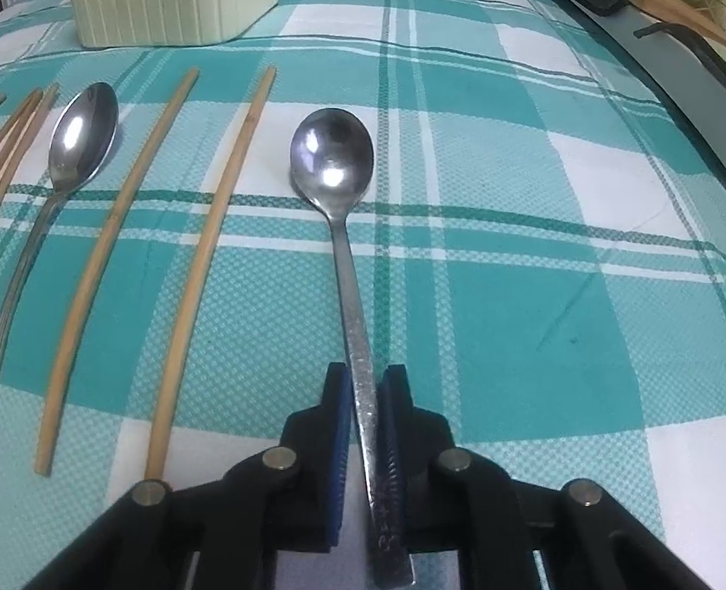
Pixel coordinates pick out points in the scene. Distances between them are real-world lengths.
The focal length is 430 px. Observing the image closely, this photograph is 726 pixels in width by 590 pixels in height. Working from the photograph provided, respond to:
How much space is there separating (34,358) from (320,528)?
0.396ft

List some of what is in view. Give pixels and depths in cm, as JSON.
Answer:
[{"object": "steel spoon", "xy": [334, 158], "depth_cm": 16.5}]

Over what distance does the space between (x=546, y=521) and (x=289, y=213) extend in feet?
0.46

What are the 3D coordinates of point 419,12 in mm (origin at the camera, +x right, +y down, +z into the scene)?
(50, -245, 309)

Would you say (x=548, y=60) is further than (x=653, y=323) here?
Yes

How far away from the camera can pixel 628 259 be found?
16.7 centimetres

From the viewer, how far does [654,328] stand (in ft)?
0.48

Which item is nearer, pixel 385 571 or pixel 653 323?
pixel 385 571

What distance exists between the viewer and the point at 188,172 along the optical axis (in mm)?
172

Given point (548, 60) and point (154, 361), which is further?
point (548, 60)

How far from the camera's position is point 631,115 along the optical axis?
252 millimetres

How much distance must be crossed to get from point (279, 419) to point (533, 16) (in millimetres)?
455

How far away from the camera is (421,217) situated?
0.17 meters

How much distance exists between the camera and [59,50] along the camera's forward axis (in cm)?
24.8

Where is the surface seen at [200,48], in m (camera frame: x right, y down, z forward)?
(-0.114, -0.169, 0.243)

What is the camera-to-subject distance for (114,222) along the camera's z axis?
0.487ft

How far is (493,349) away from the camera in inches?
5.44

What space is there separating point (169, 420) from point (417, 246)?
0.352 feet
